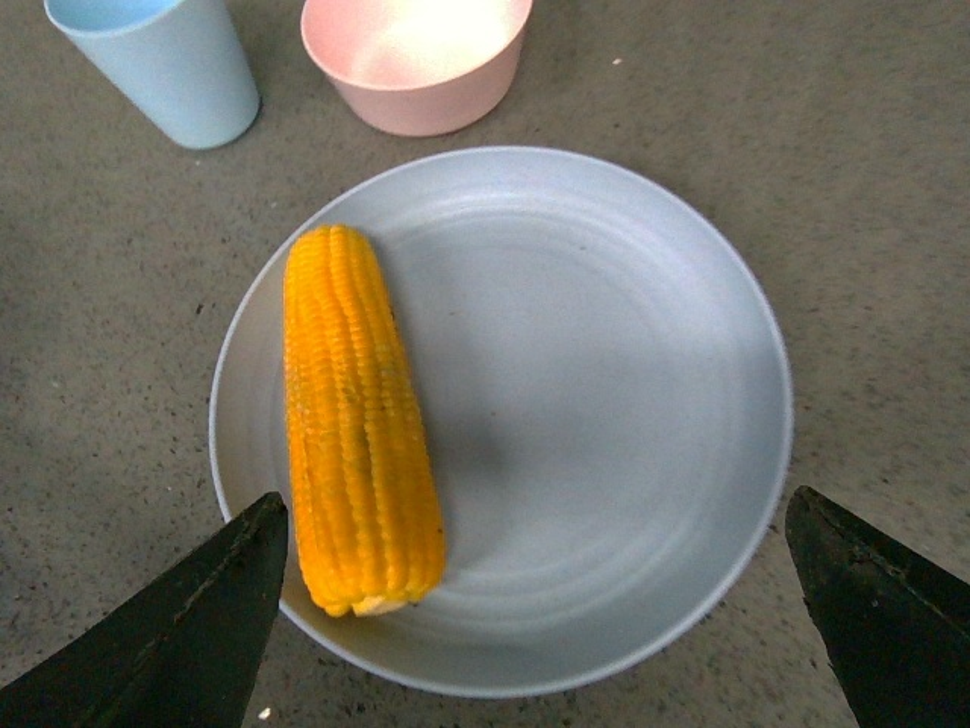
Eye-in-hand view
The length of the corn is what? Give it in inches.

6.0

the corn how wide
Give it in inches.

1.9

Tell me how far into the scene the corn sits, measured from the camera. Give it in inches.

7.7

